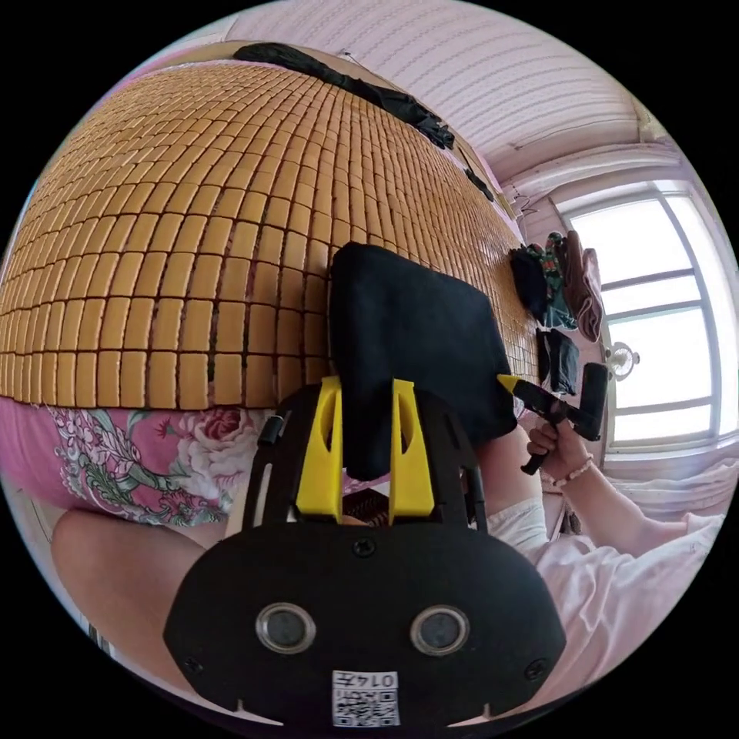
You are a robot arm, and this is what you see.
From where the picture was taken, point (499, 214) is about 84.9 cm away.
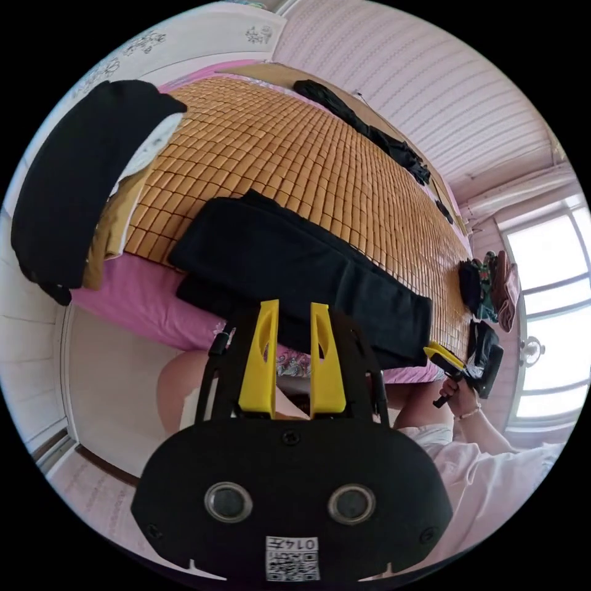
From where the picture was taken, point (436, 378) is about 53.5 cm away.
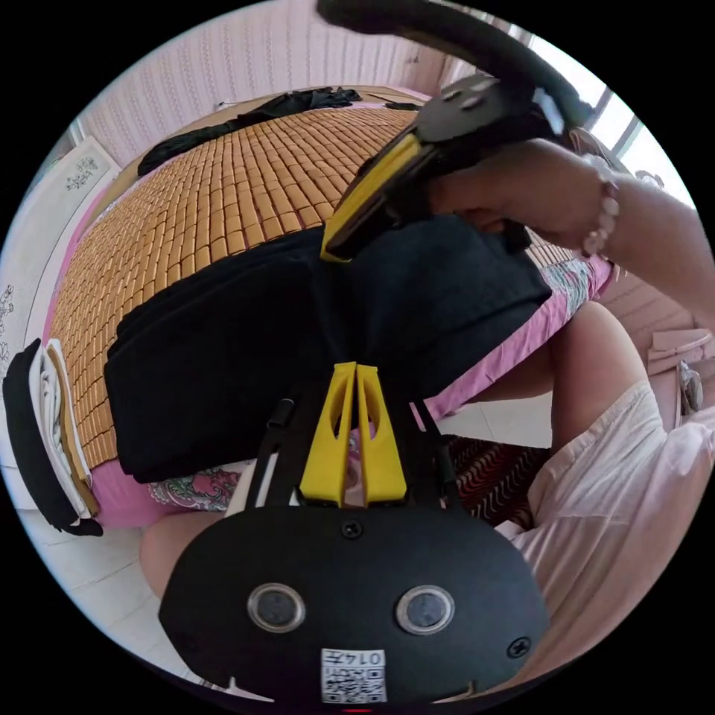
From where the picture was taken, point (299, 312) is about 19.7 cm away.
